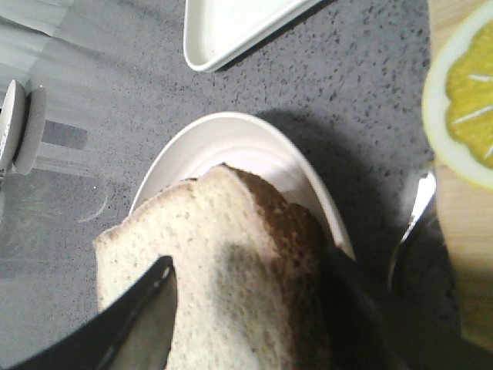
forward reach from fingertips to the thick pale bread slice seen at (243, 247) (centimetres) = 0.8
